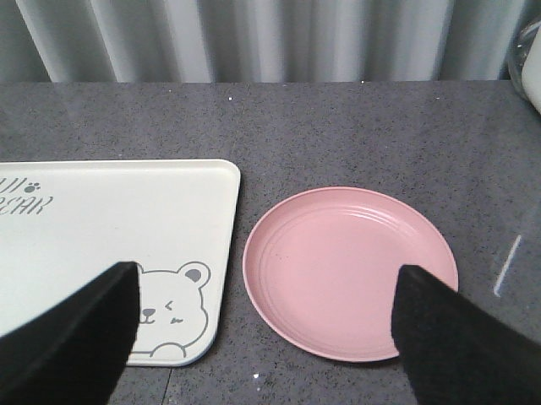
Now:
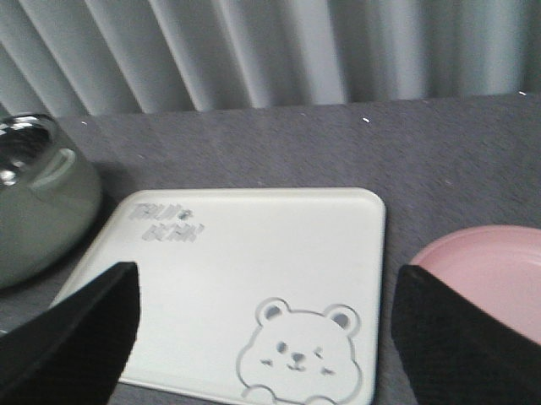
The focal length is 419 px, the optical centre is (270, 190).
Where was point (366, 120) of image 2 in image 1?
[230, 99]
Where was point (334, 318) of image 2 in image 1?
[186, 274]
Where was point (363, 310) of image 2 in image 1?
[214, 264]
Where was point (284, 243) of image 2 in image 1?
[141, 210]
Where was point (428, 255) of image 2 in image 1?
[272, 212]
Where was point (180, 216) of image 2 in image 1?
[26, 189]
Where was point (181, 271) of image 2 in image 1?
[25, 242]
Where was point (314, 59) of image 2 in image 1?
[179, 36]
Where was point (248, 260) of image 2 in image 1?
[102, 227]
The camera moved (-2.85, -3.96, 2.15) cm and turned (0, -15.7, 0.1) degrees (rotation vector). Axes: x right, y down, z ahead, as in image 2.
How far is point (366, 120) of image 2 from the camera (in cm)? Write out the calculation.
Match in image 1: (230, 99)
Lens distortion: small
Corrected for the turn = (230, 99) rotated by (0, 15.7, -0.1) degrees = (346, 98)
Shift in y = 98 - 120 = -22 px
Pixels from centre = 98 - 190 = -92 px
Depth = (focal length * move down - pixels from centre * move ahead) / shift = (419 * (-3.96) - (-92) * 2.15) / (-22) = (-1659.24 - (-197.8)) / (-22) = -1461.44 / (-22) = 66.4 cm
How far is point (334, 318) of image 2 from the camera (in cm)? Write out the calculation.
Match in image 1: (186, 274)
Lens distortion: small
Corrected for the turn = (186, 274) rotated by (0, 15.7, -0.1) degrees = (302, 273)
Shift in y = 273 - 318 = -45 px
Pixels from centre = 273 - 190 = 83 px
Depth = (focal length * move down - pixels from centre * move ahead) / shift = (419 * (-3.96) - 83 * 2.15) / (-45) = (-1659.24 - 178.45) / (-45) = -1837.69 / (-45) = 40.8 cm
